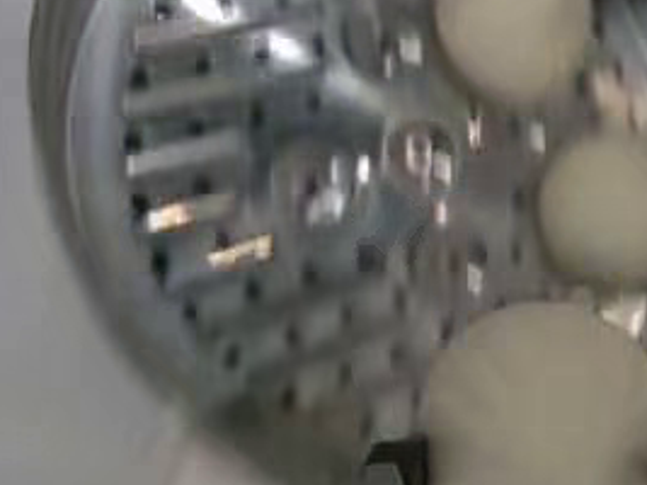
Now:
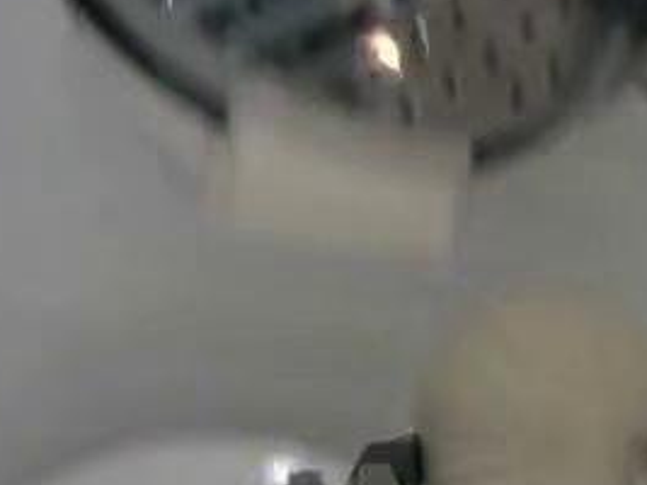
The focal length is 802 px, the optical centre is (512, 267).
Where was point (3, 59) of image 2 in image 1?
[11, 216]
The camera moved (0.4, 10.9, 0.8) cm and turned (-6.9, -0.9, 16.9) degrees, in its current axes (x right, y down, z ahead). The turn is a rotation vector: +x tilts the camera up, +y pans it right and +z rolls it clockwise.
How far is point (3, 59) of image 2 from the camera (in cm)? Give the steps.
Match in image 1: (11, 216)
Lens distortion: too large to triangulate
Depth ≈ 41.4 cm
